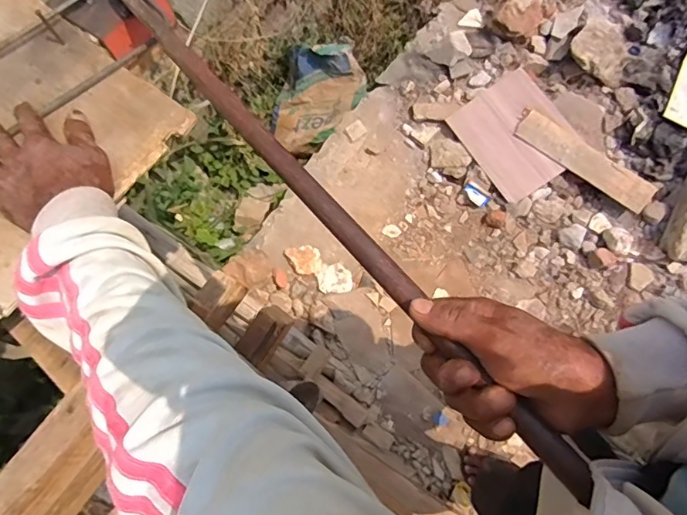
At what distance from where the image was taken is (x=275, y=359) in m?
0.594

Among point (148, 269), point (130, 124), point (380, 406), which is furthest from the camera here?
point (380, 406)

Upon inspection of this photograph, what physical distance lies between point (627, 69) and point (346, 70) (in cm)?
99.8

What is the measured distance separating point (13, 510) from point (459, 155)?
1383 mm

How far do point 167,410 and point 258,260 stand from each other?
122.1cm

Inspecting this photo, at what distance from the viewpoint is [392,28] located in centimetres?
216.4

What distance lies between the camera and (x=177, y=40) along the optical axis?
48.0 cm

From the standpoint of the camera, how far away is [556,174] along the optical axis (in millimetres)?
1466

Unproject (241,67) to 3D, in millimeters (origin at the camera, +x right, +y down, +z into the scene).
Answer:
(-366, -685, 1800)

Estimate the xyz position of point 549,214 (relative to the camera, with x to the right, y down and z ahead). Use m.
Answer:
(0.606, -0.128, 1.448)

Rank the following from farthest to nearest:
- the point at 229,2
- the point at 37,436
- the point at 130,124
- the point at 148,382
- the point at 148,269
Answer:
1. the point at 229,2
2. the point at 130,124
3. the point at 37,436
4. the point at 148,269
5. the point at 148,382

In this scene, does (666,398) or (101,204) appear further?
(101,204)

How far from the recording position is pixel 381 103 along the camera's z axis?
5.427 ft

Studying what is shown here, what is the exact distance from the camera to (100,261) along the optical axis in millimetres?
362

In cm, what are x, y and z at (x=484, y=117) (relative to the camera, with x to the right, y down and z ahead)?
(43.6, -43.3, 152.5)

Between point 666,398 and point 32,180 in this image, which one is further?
point 32,180

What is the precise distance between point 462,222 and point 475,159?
0.668ft

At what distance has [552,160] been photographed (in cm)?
147.0

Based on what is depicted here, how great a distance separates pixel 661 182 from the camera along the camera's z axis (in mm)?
1425

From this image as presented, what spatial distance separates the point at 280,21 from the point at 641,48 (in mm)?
1345

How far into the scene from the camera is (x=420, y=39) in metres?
1.705

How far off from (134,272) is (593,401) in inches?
12.47

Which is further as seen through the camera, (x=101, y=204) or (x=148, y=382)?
(x=101, y=204)
